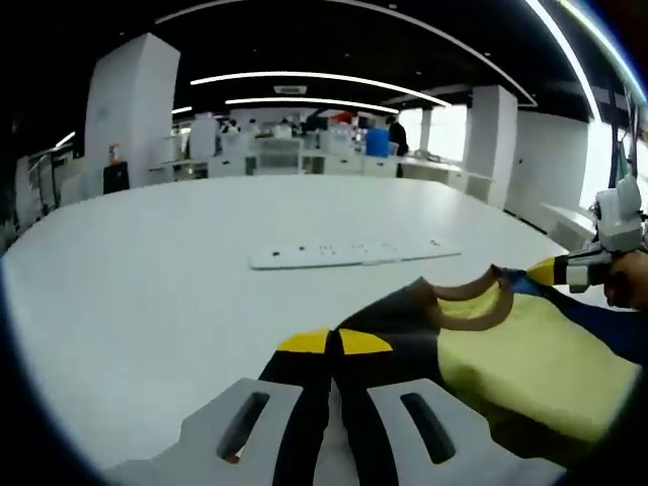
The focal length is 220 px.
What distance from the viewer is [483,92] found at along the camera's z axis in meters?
2.720

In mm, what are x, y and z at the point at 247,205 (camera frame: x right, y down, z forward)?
(-181, -72, 428)

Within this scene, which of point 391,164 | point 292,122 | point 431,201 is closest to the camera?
point 431,201

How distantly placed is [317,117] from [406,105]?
2812 mm

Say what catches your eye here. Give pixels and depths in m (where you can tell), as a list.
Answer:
- yellow garment [527,353]
- white table [152,284]: 0.177 m
- brown collar [471,308]: 0.174 m

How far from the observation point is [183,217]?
1.153ft

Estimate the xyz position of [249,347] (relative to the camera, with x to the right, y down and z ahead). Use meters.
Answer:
(-0.062, 0.081, 0.138)

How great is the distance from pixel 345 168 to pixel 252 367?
220.5 cm

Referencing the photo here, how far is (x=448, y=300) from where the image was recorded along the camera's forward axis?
0.181 metres

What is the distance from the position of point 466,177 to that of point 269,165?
8.613ft

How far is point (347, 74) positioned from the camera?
4.072 metres

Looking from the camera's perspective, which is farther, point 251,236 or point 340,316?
point 251,236

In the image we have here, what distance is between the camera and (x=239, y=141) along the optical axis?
6.211ft

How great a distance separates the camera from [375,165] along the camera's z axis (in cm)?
222.2

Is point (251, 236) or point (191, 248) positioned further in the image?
point (251, 236)

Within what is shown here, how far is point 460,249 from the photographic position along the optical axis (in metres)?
0.303

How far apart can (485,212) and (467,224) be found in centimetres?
21.6

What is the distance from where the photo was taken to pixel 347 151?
2.157 meters
